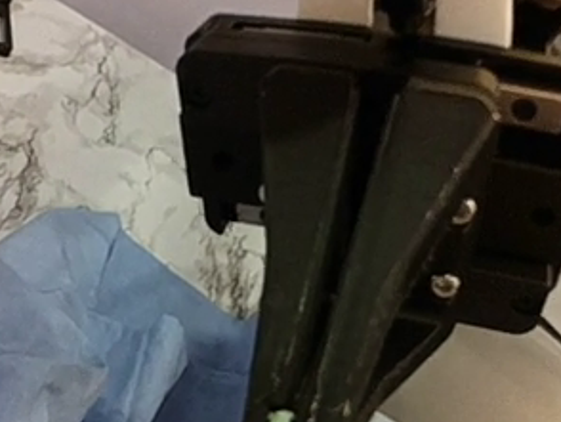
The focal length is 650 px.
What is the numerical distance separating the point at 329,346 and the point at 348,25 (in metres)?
0.08

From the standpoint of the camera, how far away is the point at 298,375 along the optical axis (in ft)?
0.33

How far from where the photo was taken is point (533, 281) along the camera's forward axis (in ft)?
0.49

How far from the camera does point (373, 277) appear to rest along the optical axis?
104 millimetres

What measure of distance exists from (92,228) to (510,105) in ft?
1.03

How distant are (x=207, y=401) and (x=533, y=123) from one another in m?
0.29

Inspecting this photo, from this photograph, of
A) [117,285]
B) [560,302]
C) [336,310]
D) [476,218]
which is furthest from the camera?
[560,302]

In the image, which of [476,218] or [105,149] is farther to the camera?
[105,149]

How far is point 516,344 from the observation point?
0.76m

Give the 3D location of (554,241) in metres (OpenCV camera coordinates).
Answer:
(0.066, 0.006, 0.148)

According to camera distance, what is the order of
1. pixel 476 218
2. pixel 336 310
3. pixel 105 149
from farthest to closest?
pixel 105 149
pixel 476 218
pixel 336 310

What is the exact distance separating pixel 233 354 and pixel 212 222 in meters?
0.25

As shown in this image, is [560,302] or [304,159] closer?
[304,159]

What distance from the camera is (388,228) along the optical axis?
0.11m

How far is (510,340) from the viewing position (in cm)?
76.1

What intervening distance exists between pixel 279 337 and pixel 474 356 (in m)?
0.63

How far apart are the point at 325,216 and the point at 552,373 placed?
2.567 feet

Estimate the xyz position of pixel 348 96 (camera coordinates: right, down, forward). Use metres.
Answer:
(0.013, -0.023, 0.126)

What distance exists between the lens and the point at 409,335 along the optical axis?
140 millimetres

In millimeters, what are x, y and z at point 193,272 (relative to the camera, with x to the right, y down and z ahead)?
(-64, 45, 472)

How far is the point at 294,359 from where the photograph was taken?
9.9 cm

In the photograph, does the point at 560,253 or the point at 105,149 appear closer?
the point at 560,253

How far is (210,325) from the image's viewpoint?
17.15 inches
